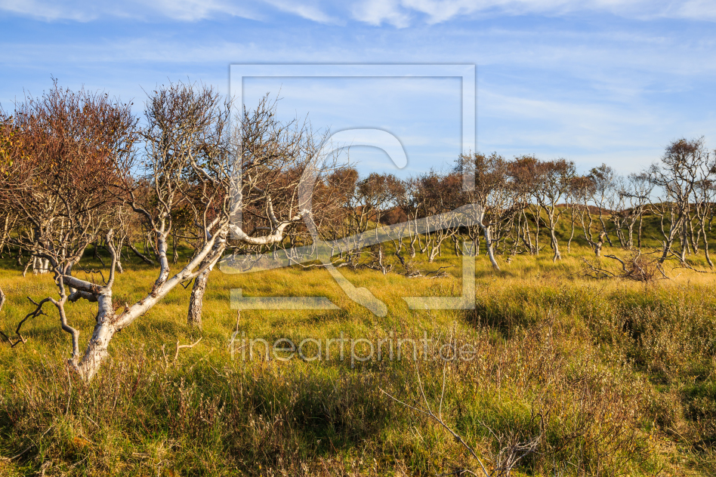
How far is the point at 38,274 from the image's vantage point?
852 inches

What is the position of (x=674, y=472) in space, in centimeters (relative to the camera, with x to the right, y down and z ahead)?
(303, 224, 455)

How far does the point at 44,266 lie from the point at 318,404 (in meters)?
24.4

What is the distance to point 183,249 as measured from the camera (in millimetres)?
40948

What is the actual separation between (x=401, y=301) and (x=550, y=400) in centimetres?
684

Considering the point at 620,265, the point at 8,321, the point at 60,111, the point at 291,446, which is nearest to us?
the point at 291,446

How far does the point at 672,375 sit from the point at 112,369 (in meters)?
7.90

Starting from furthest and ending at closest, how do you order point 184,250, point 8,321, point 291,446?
point 184,250, point 8,321, point 291,446

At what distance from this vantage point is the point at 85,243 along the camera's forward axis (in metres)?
10.7

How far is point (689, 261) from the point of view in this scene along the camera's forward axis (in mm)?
25825

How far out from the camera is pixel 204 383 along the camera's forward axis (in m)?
6.04

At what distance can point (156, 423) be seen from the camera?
477cm

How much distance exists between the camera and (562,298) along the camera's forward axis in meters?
10.6

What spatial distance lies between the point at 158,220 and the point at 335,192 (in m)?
4.77

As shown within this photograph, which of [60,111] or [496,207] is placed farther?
[496,207]

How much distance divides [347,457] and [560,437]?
2139 mm

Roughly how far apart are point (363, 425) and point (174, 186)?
5.93 metres

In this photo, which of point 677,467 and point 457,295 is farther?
point 457,295

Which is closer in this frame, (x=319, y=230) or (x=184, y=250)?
(x=319, y=230)

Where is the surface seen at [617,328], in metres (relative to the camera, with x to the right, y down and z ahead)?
(4.99, 1.72, 8.97)

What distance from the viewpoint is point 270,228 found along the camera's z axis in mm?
8970

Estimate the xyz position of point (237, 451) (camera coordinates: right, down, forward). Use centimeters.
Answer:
(-119, 208, 458)

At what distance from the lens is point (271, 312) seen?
11.4 metres
